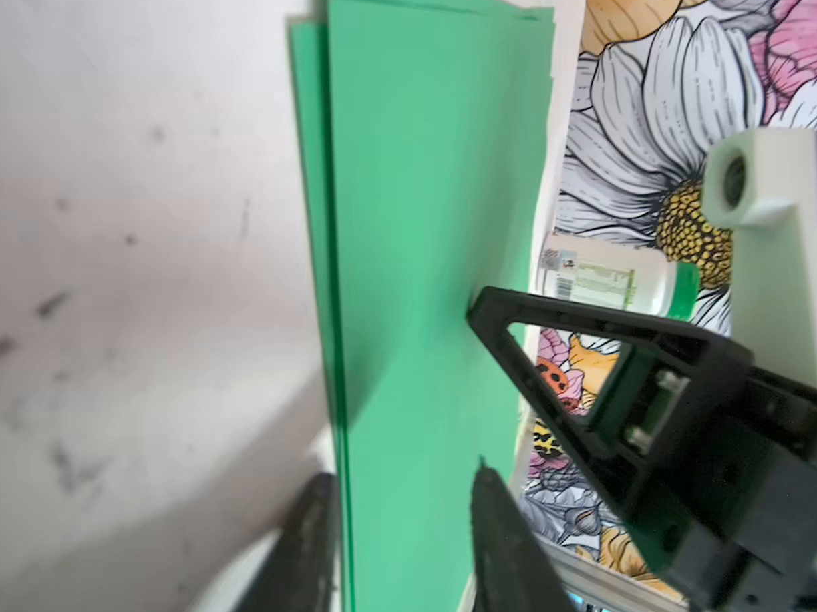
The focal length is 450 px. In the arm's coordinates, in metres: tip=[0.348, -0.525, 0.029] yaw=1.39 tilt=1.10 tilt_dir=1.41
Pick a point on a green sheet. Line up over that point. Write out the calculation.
Green sheet: at (421, 81)
Where the gripper would land: (339, 464)
Offset right in the picture ≈ 0.044 m
Offset up in the picture ≈ 0.073 m
Picture right, in the arm's axes = (cos(yaw), sin(yaw)) = (cos(1.39), sin(1.39)) = (0.180, 0.984)
Picture up, in the arm's axes = (-sin(yaw), cos(yaw)) = (-0.984, 0.180)
Move = offset right × picture right + offset up × picture up = 0.044 × (0.180, 0.984) + 0.073 × (-0.984, 0.180) = (-0.064, 0.056) m
Goal = tip + move = (0.348, -0.525) + (-0.064, 0.056) = (0.284, -0.469) m
Distance to move = √((-0.064)² + 0.056²) = 0.085 m
Lined up to begin with (within 0.02 m)? 0.085 ≥ 0.02, so no
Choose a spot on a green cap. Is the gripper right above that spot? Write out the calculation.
Green cap: at (688, 272)
Where the gripper would land: (339, 464)
Offset right in the picture ≈ 0.279 m
Offset up in the picture ≈ -0.069 m, after correcting for the viewing angle (in raw pixels, the point is above the landing spot)
Picture right, in the arm's axes = (cos(yaw), sin(yaw)) = (cos(1.39), sin(1.39)) = (0.180, 0.984)
Picture up, in the arm's axes = (-sin(yaw), cos(yaw)) = (-0.984, 0.180)
Move = offset right × picture right + offset up × picture up = 0.279 × (0.180, 0.984) + (-0.069) × (-0.984, 0.180) = (0.118, 0.262) m
Goal = tip + move = (0.348, -0.525) + (0.118, 0.262) = (0.466, -0.263) m
Distance to move = √(0.118² + 0.262²) = 0.287 m
Lined up (within 0.02 m)? 0.287 ≥ 0.02, so no
